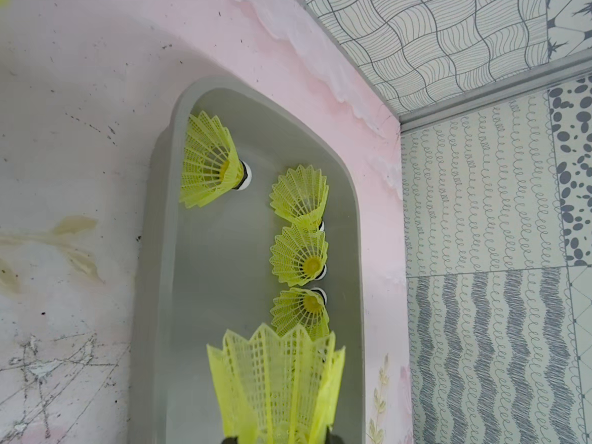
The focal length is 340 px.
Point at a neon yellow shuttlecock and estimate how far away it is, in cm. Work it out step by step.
Location: (297, 197)
Opposite edges: (290, 222), (310, 165)
Size in the image = sqrt((310 - 290)^2 + (222 - 165)^2) = 60 px
Physical size: about 6.2 cm
Distance = focal length * physical size / size in the image = 340 * 6.2 / 60 = 35.1 cm
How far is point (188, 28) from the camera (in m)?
0.304
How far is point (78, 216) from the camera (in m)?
0.221
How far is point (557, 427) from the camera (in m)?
0.588
